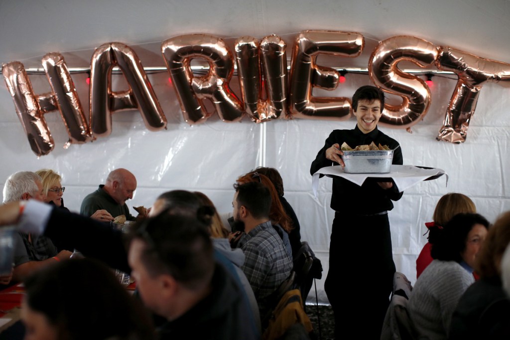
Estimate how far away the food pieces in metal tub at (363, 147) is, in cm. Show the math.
Edges: (340, 147), (388, 146)
True size ≈ 26.1 cm
Size in the image = √((388 - 340)² + (147 - 146)²) = 48 px
Focal length ≈ 490 px
Depth = focal length × true size / size in the image = 490 × 26.1 / 48 = 266.4 cm
